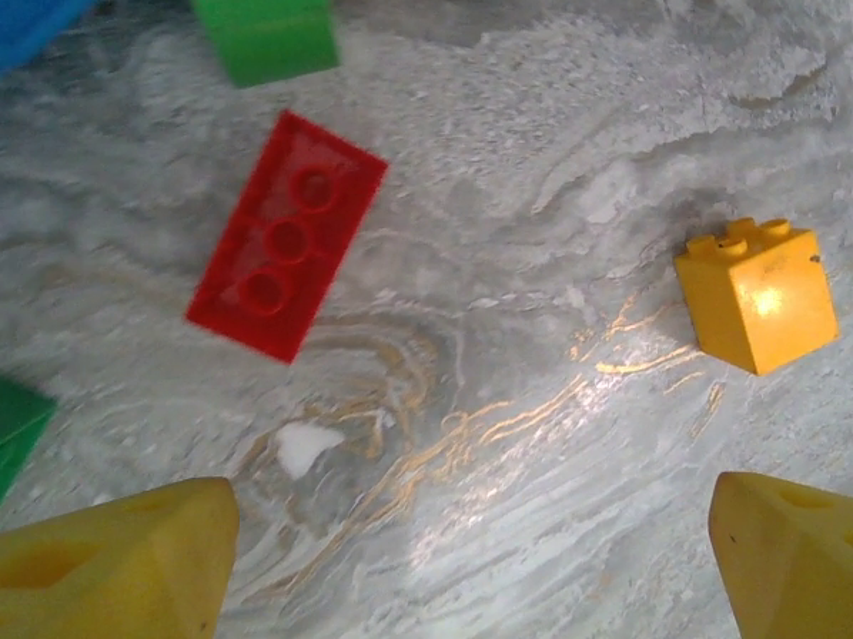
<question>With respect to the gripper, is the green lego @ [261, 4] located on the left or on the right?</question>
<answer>Left, that's it.</answer>
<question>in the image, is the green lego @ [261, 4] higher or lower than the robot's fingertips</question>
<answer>In the image, the green lego @ [261, 4] appears higher than the robot's fingertips.</answer>
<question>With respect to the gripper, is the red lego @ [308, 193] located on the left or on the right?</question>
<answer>Left, that's it.</answer>
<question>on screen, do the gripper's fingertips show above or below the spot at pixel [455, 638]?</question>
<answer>In the image, the gripper's fingertips are above the spot at pixel [455, 638].</answer>
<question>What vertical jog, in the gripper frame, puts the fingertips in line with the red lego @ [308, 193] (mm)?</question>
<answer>Move 31 millimetres up.</answer>
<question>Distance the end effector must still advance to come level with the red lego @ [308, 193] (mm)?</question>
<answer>83 millimetres or so.</answer>
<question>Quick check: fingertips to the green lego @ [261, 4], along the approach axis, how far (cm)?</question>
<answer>8.8 centimetres along the approach axis.</answer>
